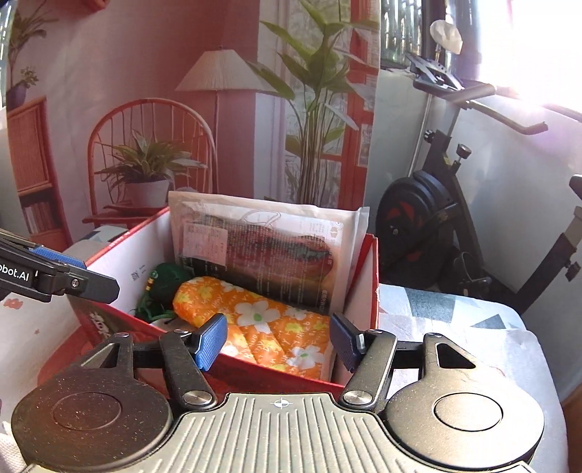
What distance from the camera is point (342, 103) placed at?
29.18 inches

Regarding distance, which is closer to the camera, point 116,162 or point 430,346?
point 430,346

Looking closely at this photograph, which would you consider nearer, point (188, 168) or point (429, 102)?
point (188, 168)

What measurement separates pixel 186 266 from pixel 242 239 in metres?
0.100

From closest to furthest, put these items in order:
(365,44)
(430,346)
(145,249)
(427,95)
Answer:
(430,346), (145,249), (365,44), (427,95)

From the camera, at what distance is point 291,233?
33.8 cm

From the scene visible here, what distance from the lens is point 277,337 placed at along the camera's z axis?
11.49 inches

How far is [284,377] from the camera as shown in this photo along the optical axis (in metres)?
0.162

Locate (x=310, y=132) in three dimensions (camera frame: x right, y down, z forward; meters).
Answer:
(0.100, -0.373, 0.775)

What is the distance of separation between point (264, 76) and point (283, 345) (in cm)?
71.5

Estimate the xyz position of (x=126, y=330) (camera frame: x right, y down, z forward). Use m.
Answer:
(-0.133, 0.066, 0.205)

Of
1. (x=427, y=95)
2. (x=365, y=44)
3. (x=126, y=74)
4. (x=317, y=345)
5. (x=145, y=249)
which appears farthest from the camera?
(x=427, y=95)

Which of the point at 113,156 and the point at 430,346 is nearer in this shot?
the point at 430,346

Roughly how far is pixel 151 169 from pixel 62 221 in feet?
1.263

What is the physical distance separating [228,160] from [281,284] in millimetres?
552

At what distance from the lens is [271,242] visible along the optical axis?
1.140ft

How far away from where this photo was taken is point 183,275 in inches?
14.03

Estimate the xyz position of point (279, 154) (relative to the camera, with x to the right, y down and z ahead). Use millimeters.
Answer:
(5, -306, 795)

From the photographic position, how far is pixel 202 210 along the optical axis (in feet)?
1.191

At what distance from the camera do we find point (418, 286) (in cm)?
102.0

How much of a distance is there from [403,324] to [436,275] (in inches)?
27.50

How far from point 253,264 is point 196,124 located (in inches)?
21.71

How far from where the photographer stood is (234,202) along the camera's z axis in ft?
1.144
